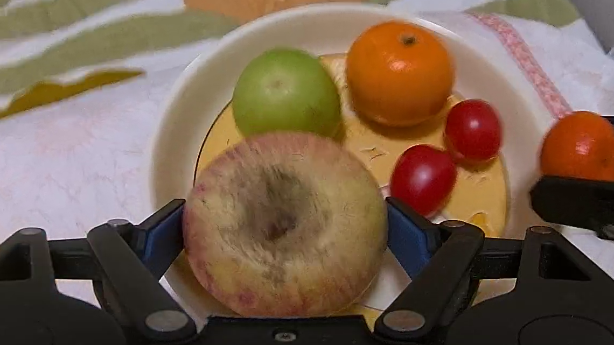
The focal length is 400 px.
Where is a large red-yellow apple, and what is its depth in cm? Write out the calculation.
Pixel: (284, 217)
Opposite edges: (183, 224), (386, 224)
Span in pixels = 386 - 183 = 203 px
Real span ~ 6.6 cm
Depth = focal length * real span / span in pixels = 400 * 6.6 / 203 = 13.0 cm
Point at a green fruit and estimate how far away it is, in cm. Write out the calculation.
Pixel: (284, 91)
Opposite edges: (234, 92), (338, 93)
Span in pixels = sqrt((338 - 234)**2 + (93 - 92)**2) = 104 px
Real span ~ 4.8 cm
Depth = focal length * real span / span in pixels = 400 * 4.8 / 104 = 18.5 cm
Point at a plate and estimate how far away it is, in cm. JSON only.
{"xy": [487, 74], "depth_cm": 20.5}
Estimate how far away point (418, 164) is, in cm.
17.0
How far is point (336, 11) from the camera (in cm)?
23.1
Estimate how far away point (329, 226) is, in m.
0.119
